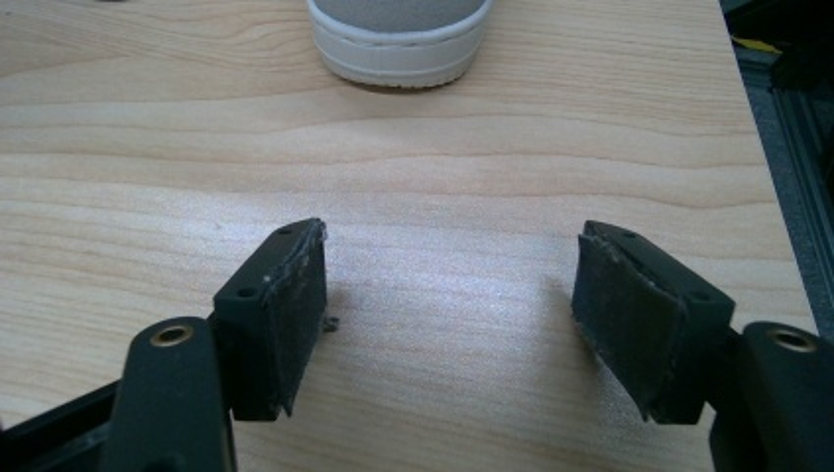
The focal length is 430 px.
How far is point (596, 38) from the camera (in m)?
0.157
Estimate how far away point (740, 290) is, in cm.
11.0
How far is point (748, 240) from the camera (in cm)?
11.7
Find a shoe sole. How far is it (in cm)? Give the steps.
Pixel: (417, 59)
Edges: (317, 44), (478, 44)
Size in pixels = 478 − 317 = 161 px
True size ≈ 5.0 cm
Distance = focal length × true size / size in pixels = 430 × 5.0 / 161 = 13.4 cm
